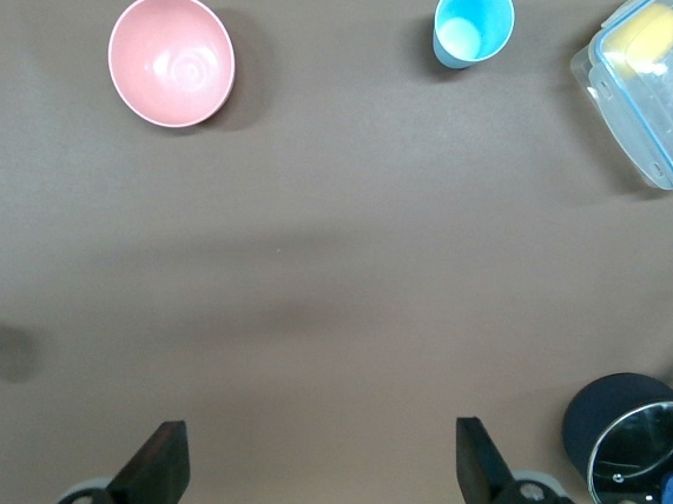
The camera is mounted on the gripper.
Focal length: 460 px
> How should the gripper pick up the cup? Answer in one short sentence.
Grip it gently by its rim or sides so it doesn't get squashed or tip over.
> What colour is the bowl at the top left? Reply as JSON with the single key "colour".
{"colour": "pink"}
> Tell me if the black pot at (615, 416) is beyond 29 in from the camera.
No
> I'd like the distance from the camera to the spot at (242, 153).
21.7 in
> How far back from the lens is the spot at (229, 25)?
20.8 in
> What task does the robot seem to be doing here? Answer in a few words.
Picking up or moving kitchenware
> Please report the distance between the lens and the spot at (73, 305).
23.5 in
